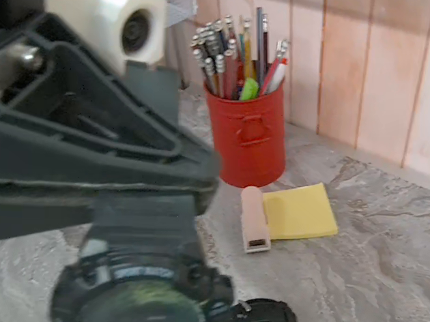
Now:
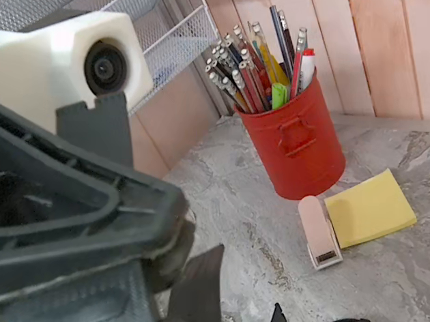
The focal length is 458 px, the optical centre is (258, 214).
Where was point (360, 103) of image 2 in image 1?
[306, 117]
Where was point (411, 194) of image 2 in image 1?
[336, 209]
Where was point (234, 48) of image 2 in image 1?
[222, 34]
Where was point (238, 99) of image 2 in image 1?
[213, 81]
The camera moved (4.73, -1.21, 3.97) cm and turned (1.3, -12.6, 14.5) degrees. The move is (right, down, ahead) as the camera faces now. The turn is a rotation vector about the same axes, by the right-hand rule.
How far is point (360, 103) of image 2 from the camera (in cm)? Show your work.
Same point in image 1: (306, 117)
Lens distortion: small, but non-square pixels can throw off triangulation
Depth ~ 63.4 cm
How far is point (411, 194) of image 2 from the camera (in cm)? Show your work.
Same point in image 1: (336, 209)
Lens distortion: small
Without the rotation = (336, 209) rotated by (-1.3, 12.6, -14.5) degrees = (442, 185)
Disparity in x = 442 - 411 = 31 px
Pixels from centre = 442 - 258 = 184 px
Depth = (focal length * move right - pixels from centre * move ahead) / disparity = (458 * 4.73 - 184 * 3.97) / 31 = (2166.34 - 730.48) / 31 = 1435.86 / 31 = 46.3 cm
